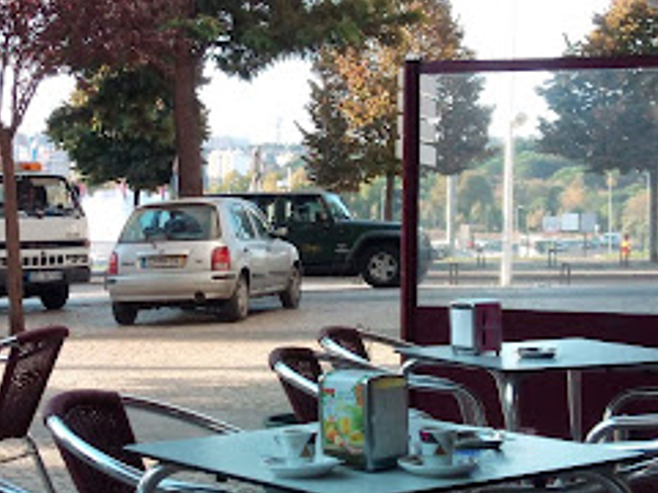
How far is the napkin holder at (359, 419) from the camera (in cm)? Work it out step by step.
Edges: (364, 368), (365, 471)
Actual size: about 22.9 cm
Size in pixels = sqrt((365 - 364)^2 + (471 - 368)^2) = 103 px
Focal length: about 1650 px
Distance from the camera = focal length * actual size / size in pixels = 1650 * 22.9 / 103 = 366.8 cm
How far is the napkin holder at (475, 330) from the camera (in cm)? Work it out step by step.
Edges: (475, 299), (475, 354)
Actual size: about 22.4 cm
Size in pixels = 354 - 299 = 55 px
Distance from the camera = focal length * actual size / size in pixels = 1650 * 22.4 / 55 = 672.0 cm
